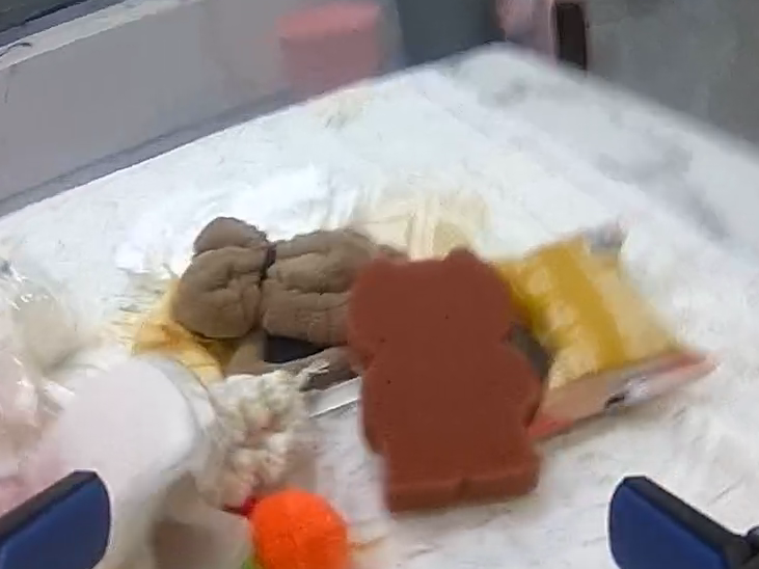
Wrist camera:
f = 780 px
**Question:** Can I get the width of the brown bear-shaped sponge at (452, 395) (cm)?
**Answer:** 6.9

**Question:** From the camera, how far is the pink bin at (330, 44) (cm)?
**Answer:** 148.7

